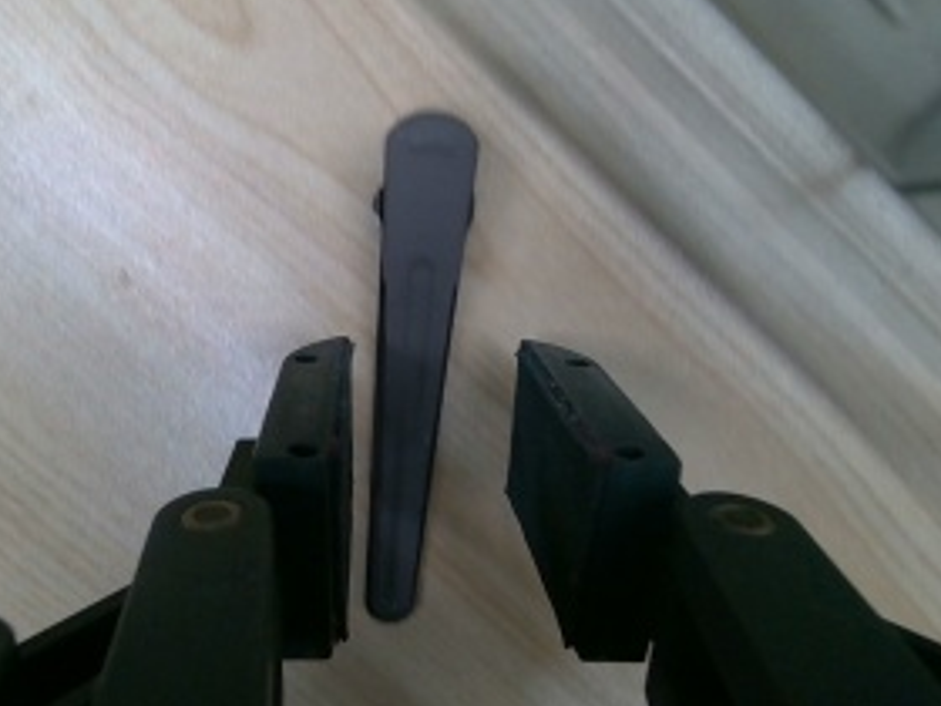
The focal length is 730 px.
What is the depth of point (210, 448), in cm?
11.8
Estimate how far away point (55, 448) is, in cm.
12.0
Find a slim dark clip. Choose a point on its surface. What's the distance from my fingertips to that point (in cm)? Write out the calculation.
Where the fingertips would meet: pixel (432, 418), depth ≈ 11.2 cm
Slim dark clip: pixel (428, 189), depth ≈ 10.0 cm
Forward = object depth − fingertip depth = 10.0 − 11.2 = -1.2 cm
Right of the fingertips ≈ -0.2 cm
Down from the fingertips ≈ -3.2 cm
Straight-line distance = √(forward² + right² + down²) = √((-1.2)² + (-0.2)² + (-3.2)²) = 3.4 cm
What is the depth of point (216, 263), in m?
0.112
